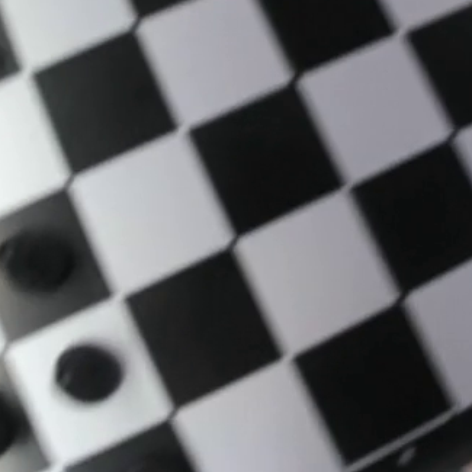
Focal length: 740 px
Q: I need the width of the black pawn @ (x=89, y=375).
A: 1.5 centimeters
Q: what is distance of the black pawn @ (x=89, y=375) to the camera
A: 17.0 centimeters
